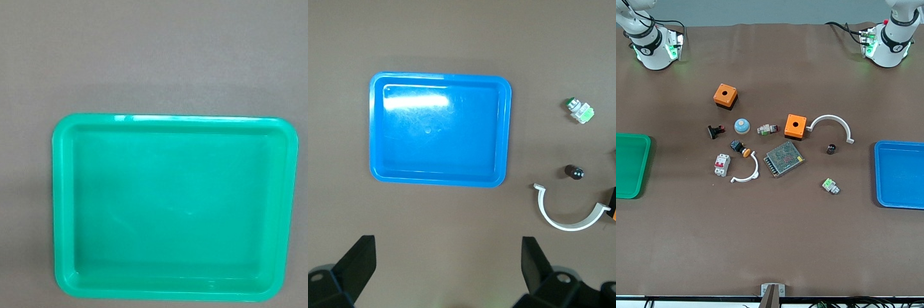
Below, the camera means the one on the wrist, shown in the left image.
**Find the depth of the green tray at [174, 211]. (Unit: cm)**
It's about 56.3 cm away.

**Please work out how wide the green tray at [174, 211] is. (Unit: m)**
Roughly 0.335 m.

